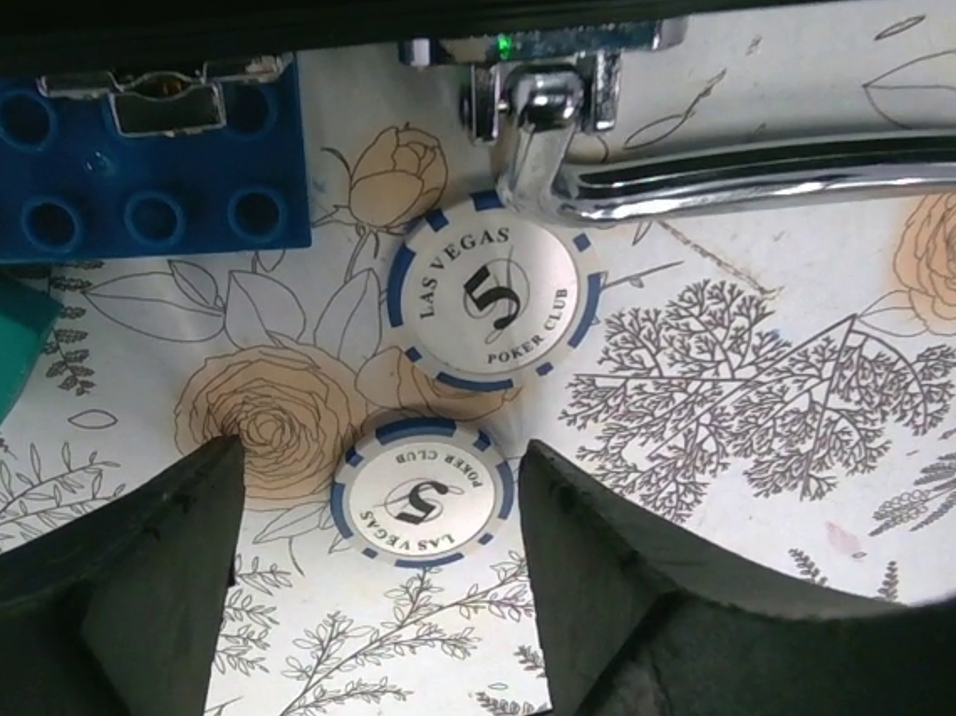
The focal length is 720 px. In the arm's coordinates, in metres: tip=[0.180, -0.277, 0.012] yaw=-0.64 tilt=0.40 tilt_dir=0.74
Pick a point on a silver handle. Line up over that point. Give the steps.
Silver handle: pixel (831, 168)
Spot straight below the gripper: (376, 448)
Error right in the picture ≈ 0.075 m
Error up in the picture ≈ 0.060 m
Picture right, in the arm's axes = (cos(yaw), sin(yaw)) = (cos(-0.64), sin(-0.64)) = (0.802, -0.597)
Picture up, in the arm's axes = (-sin(yaw), cos(yaw)) = (0.597, 0.802)
Move = error right × picture right + error up × picture up = 0.075 × (0.802, -0.597) + 0.060 × (0.597, 0.802) = (0.096, 0.003) m
New position = tip + move = (0.180, -0.277) + (0.096, 0.003) = (0.276, -0.274) m
Distance to move = √(0.096² + 0.003²) = 0.096 m
Lined up before moving (within 0.02 m)? 0.096 ≥ 0.02, so no
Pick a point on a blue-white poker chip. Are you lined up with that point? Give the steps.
Blue-white poker chip: pixel (421, 492)
Spot straight below the gripper: (376, 448)
Error right in the picture ≈ 0.010 m
Error up in the picture ≈ -0.012 m
Picture right, in the arm's axes = (cos(yaw), sin(yaw)) = (cos(-0.64), sin(-0.64)) = (0.802, -0.597)
Picture up, in the arm's axes = (-sin(yaw), cos(yaw)) = (0.597, 0.802)
Move = error right × picture right + error up × picture up = 0.010 × (0.802, -0.597) + (-0.012) × (0.597, 0.802) = (0.001, -0.016) m
New position = tip + move = (0.180, -0.277) + (0.001, -0.016) = (0.181, -0.293) m
Distance to move = √(0.001² + (-0.016)²) = 0.016 m
Lined up (within 0.02 m)? 0.016 < 0.02, so yes
